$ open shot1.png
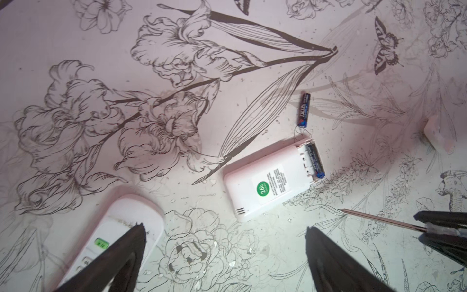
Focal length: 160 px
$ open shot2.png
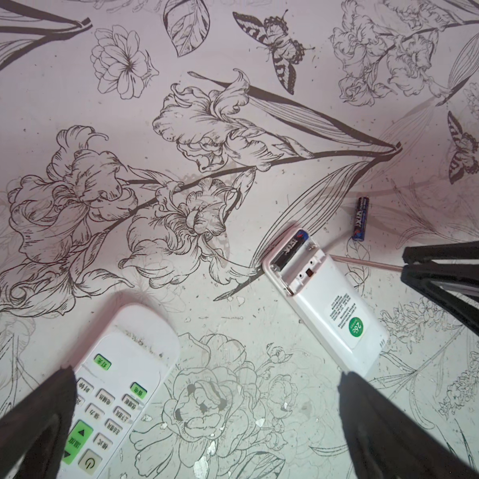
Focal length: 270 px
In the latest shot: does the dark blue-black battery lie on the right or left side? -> right
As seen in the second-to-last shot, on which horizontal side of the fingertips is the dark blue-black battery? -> right
